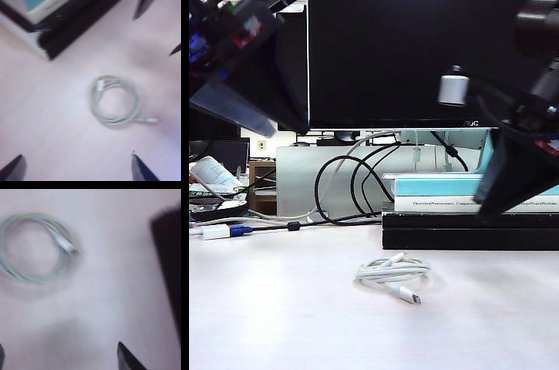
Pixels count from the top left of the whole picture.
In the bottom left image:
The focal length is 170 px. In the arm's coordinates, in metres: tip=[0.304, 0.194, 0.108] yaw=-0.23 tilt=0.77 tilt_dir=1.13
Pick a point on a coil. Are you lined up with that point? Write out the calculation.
Coil: at (33, 247)
Spot straight below the gripper: (55, 331)
Gap right in the image ~ -0.027 m
Gap up in the image ~ 0.083 m
Image right, in the arm's axes = (cos(yaw), sin(yaw)) = (cos(-0.23), sin(-0.23)) = (0.974, -0.228)
Image up, in the arm's axes = (-sin(yaw), cos(yaw)) = (0.228, 0.974)
Move = gap right * image right + gap up * image up = -0.027 * (0.974, -0.228) + 0.083 * (0.228, 0.974) = (-0.007, 0.087) m
Goal = tip + move = (0.304, 0.194) + (-0.007, 0.087) = (0.297, 0.281) m
Distance to move = sqrt((-0.007)**2 + 0.087**2) = 0.087 m
Lined up (within 0.02 m)? 0.087 >= 0.02, so no
